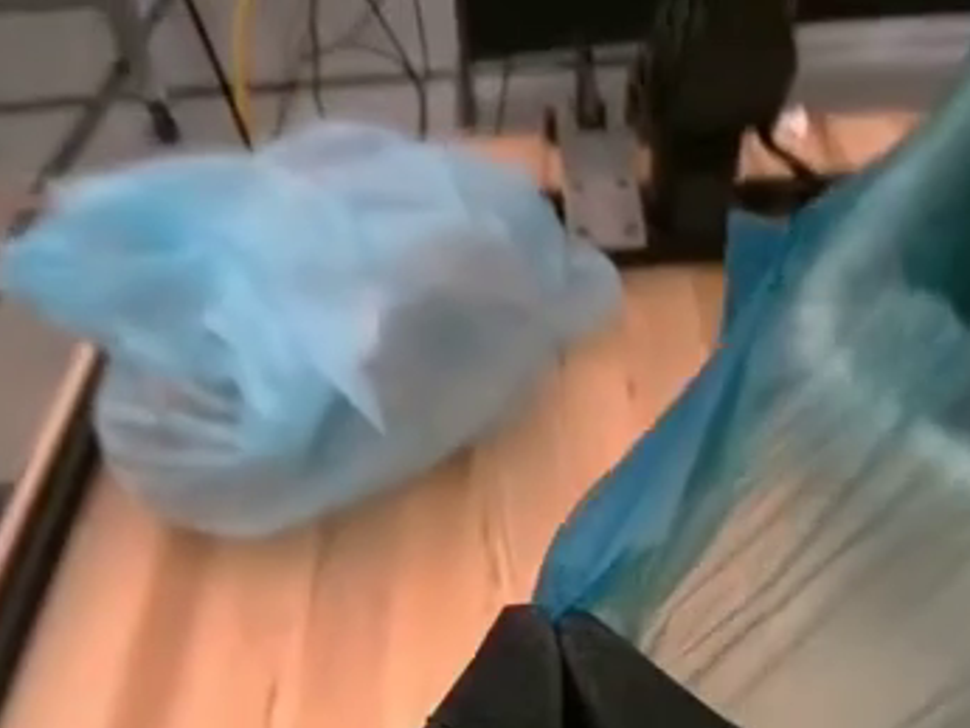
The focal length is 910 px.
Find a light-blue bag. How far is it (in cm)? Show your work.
Position in the image: (335, 288)
Opposite edges: (96, 421), (498, 167)
Size in pixels = sqrt((498 - 96)^2 + (421 - 167)^2) = 476 px
Actual size ≈ 24.5 cm
Distance = focal length * actual size / size in pixels = 910 * 24.5 / 476 = 46.8 cm
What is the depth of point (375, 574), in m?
0.472
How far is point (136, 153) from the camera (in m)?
2.410
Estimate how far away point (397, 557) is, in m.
0.478
